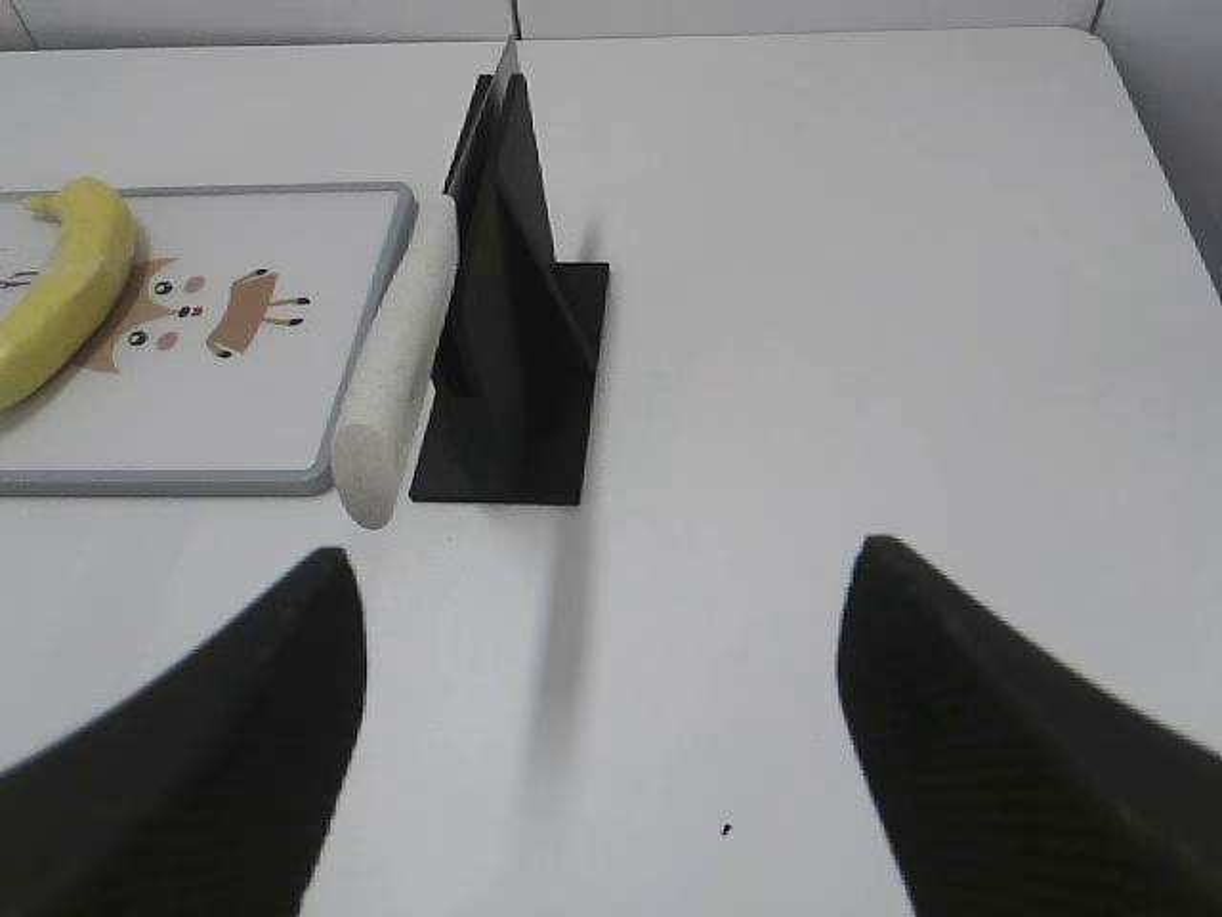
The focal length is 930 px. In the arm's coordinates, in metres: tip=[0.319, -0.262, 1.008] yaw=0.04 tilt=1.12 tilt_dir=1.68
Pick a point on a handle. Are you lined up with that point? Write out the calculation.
Handle: at (396, 392)
Spot straight below the gripper: below the picture
Gap right in the picture ~ -0.071 m
Gap up in the picture ~ 0.125 m
Picture right, in the arm's axes = (cos(yaw), sin(yaw)) = (cos(0.04), sin(0.04)) = (0.999, 0.040)
Picture up, in the arm's axes = (-sin(yaw), cos(yaw)) = (-0.040, 0.999)
Move = gap right * picture right + gap up * picture up = -0.071 * (0.999, 0.040) + 0.125 * (-0.040, 0.999) = (-0.076, 0.122) m
Target = tip + move = (0.319, -0.262) + (-0.076, 0.122) = (0.243, -0.140) m
Distance to move = sqrt((-0.076)**2 + 0.122**2) = 0.144 m
Lined up (within 0.02 m)? 0.144 >= 0.02, so no
